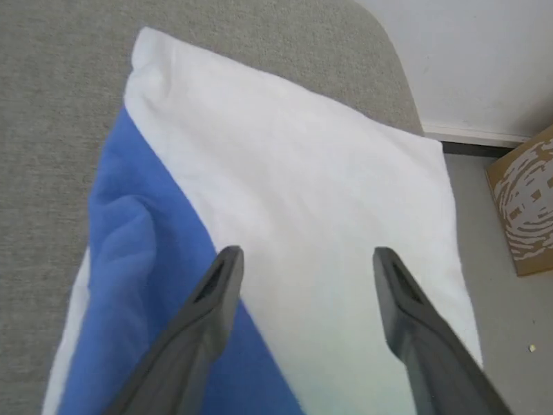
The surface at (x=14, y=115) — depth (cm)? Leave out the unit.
16.6
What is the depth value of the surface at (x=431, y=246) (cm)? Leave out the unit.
17.4
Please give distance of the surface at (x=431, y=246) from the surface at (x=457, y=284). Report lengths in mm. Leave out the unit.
23
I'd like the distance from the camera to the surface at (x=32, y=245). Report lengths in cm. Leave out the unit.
14.4
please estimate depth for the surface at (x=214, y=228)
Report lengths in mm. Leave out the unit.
146
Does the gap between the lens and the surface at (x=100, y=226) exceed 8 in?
no
